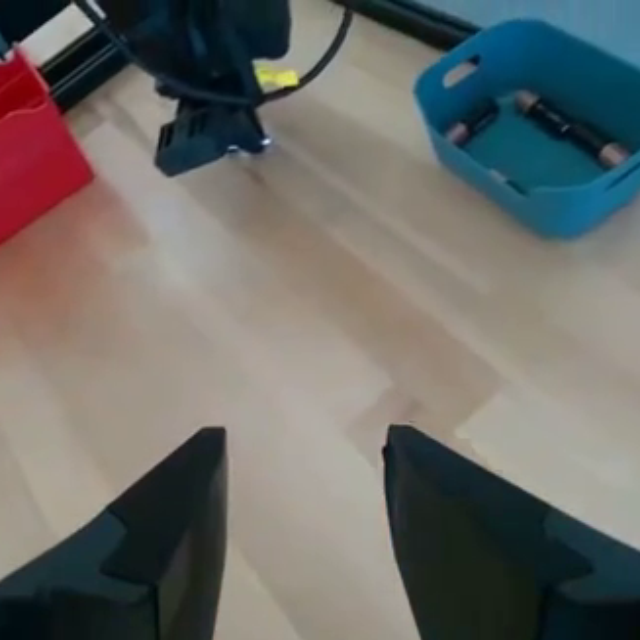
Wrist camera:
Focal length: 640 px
What is the distance that the fingertips are from the blue dish near (547, 120)? Report lengths in cm. No need to be exact. Return JSON.
Answer: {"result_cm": 43}
